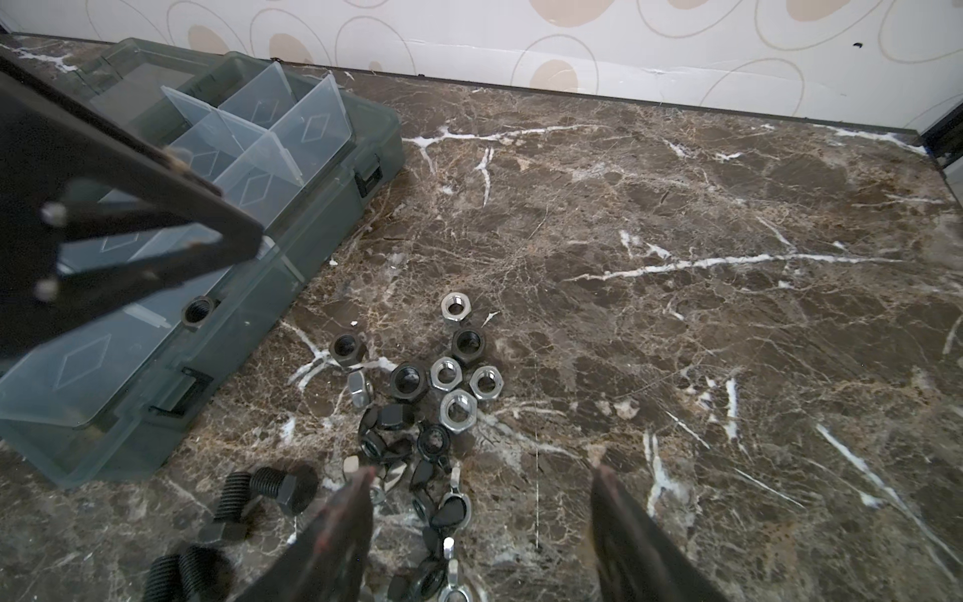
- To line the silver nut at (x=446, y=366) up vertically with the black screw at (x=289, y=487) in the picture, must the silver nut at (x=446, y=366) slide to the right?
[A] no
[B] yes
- A
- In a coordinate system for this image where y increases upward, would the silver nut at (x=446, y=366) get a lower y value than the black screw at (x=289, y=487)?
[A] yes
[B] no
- B
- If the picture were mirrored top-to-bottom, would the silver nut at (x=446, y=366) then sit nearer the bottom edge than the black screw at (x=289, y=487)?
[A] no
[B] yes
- B
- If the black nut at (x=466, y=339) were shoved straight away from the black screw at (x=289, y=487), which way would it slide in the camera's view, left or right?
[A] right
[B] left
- A
